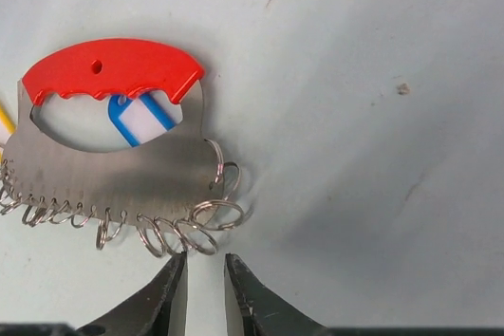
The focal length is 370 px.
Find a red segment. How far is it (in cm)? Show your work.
Pixel: (131, 67)
Endpoints: (113, 39), (113, 93)
Size in pixels = 93 - 39 = 54 px
Real size ≈ 2.7 cm
Depth = focal length × real size / size in pixels = 370 × 2.7 / 54 = 18.5 cm
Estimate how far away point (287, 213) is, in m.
0.16
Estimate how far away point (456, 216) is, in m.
0.13
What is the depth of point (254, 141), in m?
0.16
